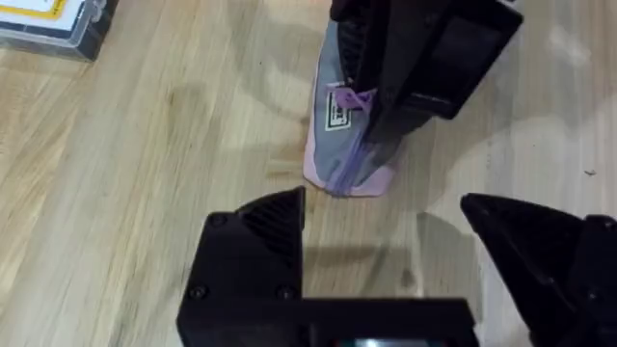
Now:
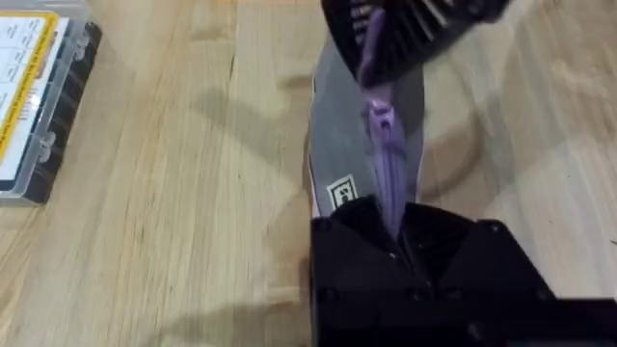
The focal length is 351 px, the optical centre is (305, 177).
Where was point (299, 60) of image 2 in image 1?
out of view
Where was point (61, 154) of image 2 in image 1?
[109, 20]
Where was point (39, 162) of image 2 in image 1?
[91, 21]
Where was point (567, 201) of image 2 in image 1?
[554, 130]
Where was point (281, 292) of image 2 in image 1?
[280, 164]
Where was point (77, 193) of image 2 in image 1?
[121, 56]
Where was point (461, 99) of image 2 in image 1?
hidden
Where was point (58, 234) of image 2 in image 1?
[103, 87]
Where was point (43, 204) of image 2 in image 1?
[92, 61]
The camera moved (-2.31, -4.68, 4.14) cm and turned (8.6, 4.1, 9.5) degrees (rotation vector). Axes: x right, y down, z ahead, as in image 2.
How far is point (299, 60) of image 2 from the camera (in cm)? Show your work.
Match in image 1: out of view, so can't triangulate
Estimated depth: about 34.4 cm
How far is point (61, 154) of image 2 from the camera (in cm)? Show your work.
Match in image 1: (109, 20)
Lens distortion: small
With the camera's turn undone = (109, 20) rotated by (-8.6, -4.1, -9.5) degrees = (66, 110)
Disparity in y = 110 - 154 = -44 px
Pixels from centre = 110 - 177 = -67 px
Depth = (focal length * move down - pixels from centre * move ahead) / disparity = (351 * (-4.68) - (-67) * 4.14) / (-44) = (-1642.68 - (-277.38)) / (-44) = -1365.3 / (-44) = 31.0 cm
